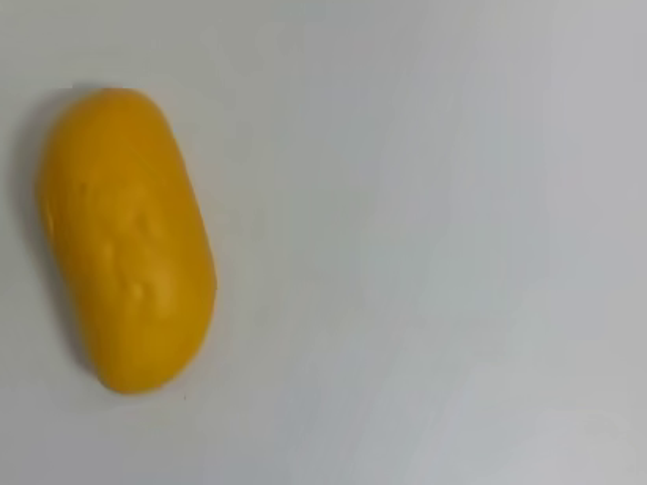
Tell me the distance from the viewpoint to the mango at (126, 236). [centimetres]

About 35.2cm

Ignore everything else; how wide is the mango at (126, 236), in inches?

About 2.3in

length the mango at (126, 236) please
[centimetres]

About 11.4cm

